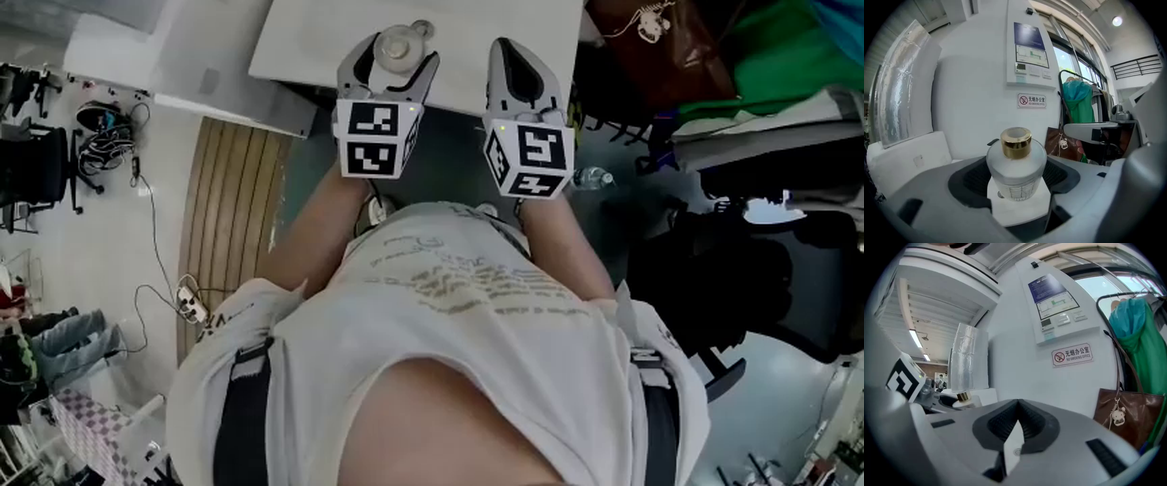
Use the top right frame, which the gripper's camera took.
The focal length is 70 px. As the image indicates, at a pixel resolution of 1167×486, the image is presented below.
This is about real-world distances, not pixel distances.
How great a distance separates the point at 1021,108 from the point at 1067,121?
16.61 inches

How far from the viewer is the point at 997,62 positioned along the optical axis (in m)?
0.452

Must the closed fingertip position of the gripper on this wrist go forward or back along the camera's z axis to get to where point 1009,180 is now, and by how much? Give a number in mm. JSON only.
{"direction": "back", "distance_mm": 44}

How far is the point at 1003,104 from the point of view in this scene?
49.6 cm

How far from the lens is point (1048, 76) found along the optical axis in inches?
19.81

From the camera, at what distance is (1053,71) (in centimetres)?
51.5

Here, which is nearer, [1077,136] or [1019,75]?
[1077,136]

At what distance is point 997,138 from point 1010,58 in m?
0.607

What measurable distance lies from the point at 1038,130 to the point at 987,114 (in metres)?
0.407

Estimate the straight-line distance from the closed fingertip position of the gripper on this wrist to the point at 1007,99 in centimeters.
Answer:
44.9

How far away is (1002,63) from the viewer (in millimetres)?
459

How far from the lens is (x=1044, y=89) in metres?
0.550

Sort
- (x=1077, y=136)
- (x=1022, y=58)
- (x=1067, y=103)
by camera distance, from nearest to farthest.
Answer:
(x=1077, y=136)
(x=1022, y=58)
(x=1067, y=103)

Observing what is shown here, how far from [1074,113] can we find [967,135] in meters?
0.928

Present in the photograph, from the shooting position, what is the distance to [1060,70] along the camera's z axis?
1.762 ft

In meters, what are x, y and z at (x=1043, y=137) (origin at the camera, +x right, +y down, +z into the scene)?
(0.246, 0.137, 0.576)

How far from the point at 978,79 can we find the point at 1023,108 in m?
0.399

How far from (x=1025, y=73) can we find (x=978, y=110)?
1.407 feet

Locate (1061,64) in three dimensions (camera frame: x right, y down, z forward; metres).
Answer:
(0.766, -0.935, 0.872)

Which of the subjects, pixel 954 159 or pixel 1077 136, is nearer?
pixel 1077 136

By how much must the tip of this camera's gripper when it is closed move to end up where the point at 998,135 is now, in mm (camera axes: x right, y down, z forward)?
(-121, 46, 394)

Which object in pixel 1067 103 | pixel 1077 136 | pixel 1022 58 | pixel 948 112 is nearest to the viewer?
pixel 1077 136

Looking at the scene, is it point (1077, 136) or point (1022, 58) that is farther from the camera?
point (1022, 58)

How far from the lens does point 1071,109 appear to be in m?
0.566

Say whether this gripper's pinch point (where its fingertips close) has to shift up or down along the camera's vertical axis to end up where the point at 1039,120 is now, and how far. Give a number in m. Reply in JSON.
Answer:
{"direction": "up", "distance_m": 0.058}

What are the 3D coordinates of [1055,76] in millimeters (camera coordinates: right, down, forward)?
(362, -403, 524)

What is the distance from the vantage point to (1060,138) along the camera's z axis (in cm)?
49.2
